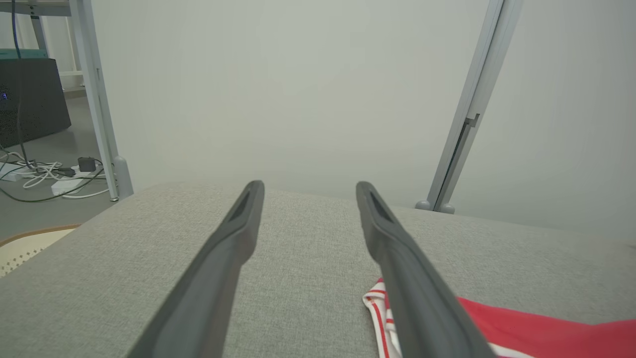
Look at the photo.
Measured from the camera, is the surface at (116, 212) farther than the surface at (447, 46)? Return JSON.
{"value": false}
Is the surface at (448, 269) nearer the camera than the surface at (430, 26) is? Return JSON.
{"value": true}
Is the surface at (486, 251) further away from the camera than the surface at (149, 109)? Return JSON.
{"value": false}
